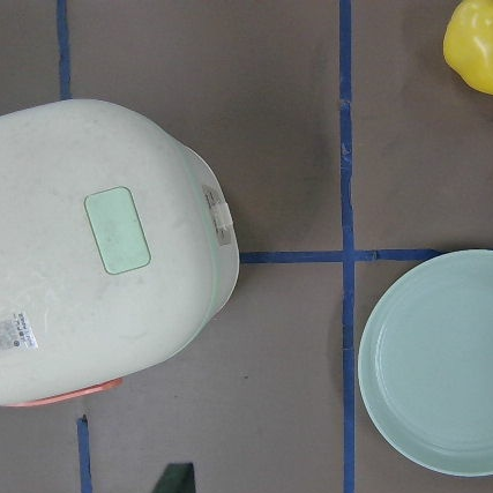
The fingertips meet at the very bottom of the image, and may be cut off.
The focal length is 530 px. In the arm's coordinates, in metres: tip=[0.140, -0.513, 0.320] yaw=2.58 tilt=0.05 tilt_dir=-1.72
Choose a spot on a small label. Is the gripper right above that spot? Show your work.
Small label: pixel (10, 334)
Where the gripper would land: (337, 324)
Offset right in the image ~ -0.187 m
Offset up in the image ~ 0.023 m
Image right, in the arm's axes = (cos(yaw), sin(yaw)) = (cos(2.58), sin(2.58)) = (-0.846, 0.533)
Image up, in the arm's axes = (-sin(yaw), cos(yaw)) = (-0.533, -0.846)
Move = offset right * image right + offset up * image up = -0.187 * (-0.846, 0.533) + 0.023 * (-0.533, -0.846) = (0.146, -0.119) m
New position = tip + move = (0.140, -0.513) + (0.146, -0.119) = (0.286, -0.632) m
Length of the move = sqrt(0.146**2 + (-0.119)**2) = 0.188 m
Lined up (within 0.02 m)? 0.188 >= 0.02, so no
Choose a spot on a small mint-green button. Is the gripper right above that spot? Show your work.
Small mint-green button: pixel (111, 208)
Where the gripper would land: (337, 324)
Offset right in the image ~ -0.127 m
Offset up in the image ~ 0.093 m
Image right, in the arm's axes = (cos(yaw), sin(yaw)) = (cos(2.58), sin(2.58)) = (-0.846, 0.533)
Image up, in the arm's axes = (-sin(yaw), cos(yaw)) = (-0.533, -0.846)
Move = offset right * image right + offset up * image up = -0.127 * (-0.846, 0.533) + 0.093 * (-0.533, -0.846) = (0.058, -0.146) m
New position = tip + move = (0.140, -0.513) + (0.058, -0.146) = (0.198, -0.659) m
Length of the move = sqrt(0.058**2 + (-0.146)**2) = 0.157 m
Lined up (within 0.02 m)? 0.157 >= 0.02, so no
